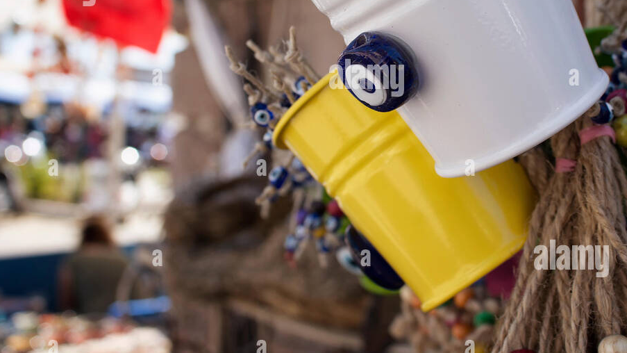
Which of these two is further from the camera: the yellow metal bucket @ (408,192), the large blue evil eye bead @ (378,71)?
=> The yellow metal bucket
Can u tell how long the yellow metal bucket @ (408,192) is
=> ~10.9 cm
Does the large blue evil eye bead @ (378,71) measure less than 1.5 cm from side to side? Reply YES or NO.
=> NO
